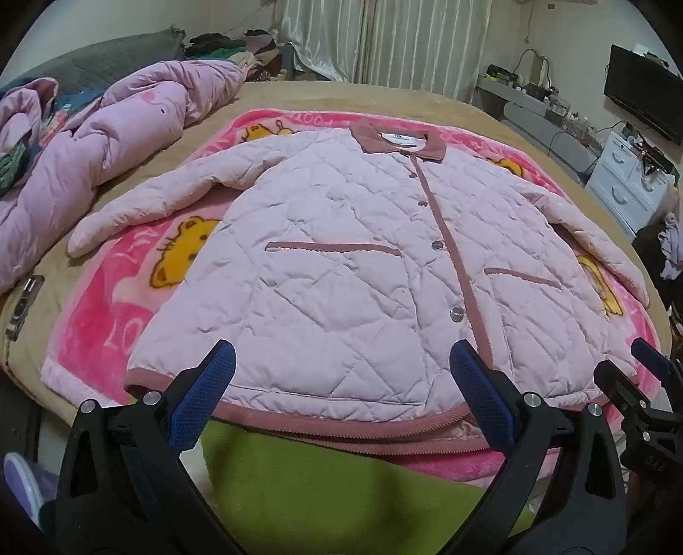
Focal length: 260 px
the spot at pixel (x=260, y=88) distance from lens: 1.24 meters.
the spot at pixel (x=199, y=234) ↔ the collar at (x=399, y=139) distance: 0.51 meters.
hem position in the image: (x=340, y=426)
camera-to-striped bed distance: No striped bed in view.
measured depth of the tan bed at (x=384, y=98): 1.09 meters.
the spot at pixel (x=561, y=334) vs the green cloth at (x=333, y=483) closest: The green cloth at (x=333, y=483).
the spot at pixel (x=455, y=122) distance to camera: 0.90 meters.
